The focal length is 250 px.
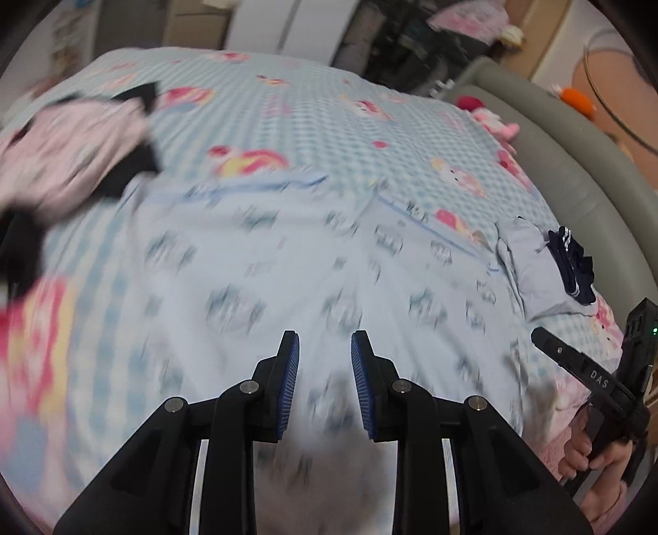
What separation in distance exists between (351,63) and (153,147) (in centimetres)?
179.1

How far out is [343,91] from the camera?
70.2 cm

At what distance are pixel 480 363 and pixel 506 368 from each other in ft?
0.183

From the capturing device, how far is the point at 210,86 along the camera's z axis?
472 millimetres

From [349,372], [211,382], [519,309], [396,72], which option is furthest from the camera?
[396,72]

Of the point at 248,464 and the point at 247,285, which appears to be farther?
the point at 247,285

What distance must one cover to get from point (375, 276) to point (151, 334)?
21.7cm

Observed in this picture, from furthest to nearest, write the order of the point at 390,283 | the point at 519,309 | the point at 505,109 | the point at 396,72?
the point at 396,72, the point at 505,109, the point at 519,309, the point at 390,283

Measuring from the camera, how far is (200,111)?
1.243 ft

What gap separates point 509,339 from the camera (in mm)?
280

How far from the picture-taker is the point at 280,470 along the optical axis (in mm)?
134

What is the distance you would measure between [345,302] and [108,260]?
225mm

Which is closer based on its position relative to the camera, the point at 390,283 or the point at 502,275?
the point at 390,283

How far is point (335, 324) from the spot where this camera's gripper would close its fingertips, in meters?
0.087

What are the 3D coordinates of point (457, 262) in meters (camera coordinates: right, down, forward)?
(0.196, -0.017, 0.336)

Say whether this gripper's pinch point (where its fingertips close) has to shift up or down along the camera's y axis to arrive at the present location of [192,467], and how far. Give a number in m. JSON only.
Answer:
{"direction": "down", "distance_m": 0.025}

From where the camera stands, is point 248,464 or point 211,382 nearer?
point 248,464

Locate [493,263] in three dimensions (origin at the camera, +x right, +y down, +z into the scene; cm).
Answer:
(30.6, -2.0, 38.3)

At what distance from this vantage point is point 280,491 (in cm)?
12.5

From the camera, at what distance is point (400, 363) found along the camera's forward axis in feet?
0.705

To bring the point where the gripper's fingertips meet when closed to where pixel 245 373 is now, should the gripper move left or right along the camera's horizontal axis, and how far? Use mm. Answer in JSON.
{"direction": "left", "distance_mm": 56}

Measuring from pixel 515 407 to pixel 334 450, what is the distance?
0.240 m

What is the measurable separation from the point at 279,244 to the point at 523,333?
1.264 ft

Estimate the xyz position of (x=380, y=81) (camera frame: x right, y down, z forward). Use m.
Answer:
(0.435, -1.463, 1.490)

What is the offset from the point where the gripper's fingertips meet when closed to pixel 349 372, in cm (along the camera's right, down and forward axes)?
(2.2, 4.5, 6.5)

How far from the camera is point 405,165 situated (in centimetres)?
47.4

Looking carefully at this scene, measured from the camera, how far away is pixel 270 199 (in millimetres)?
275
